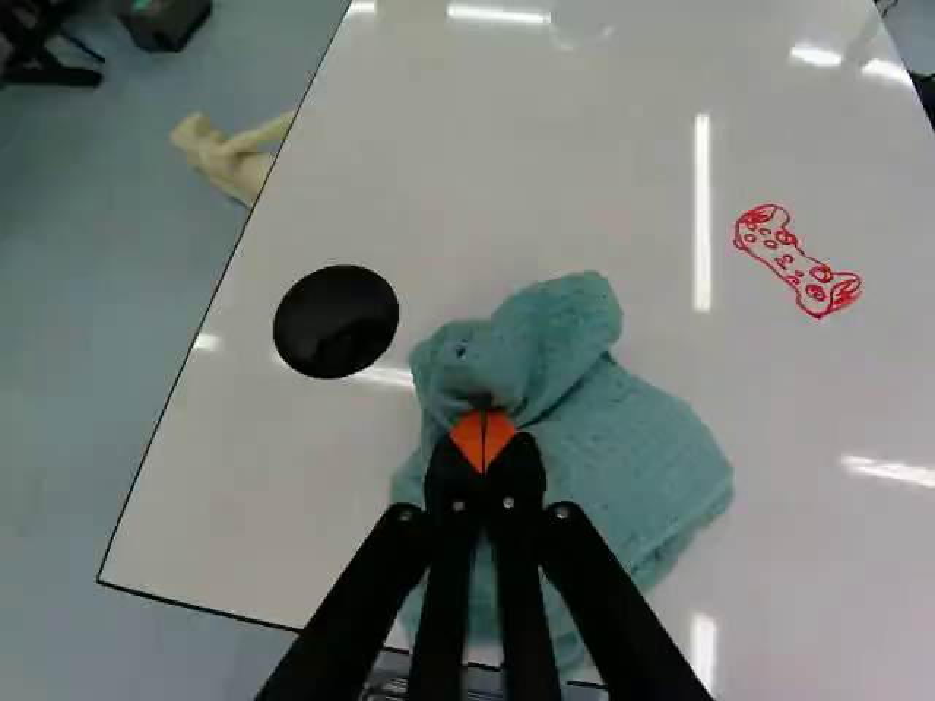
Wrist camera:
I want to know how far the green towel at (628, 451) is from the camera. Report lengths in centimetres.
18.5 cm.
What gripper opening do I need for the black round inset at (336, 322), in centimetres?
8.9 cm.
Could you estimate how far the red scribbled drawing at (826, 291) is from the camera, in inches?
9.9 in.
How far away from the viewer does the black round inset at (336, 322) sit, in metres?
0.248 m.
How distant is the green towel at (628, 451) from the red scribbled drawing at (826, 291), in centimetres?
21.4 cm.
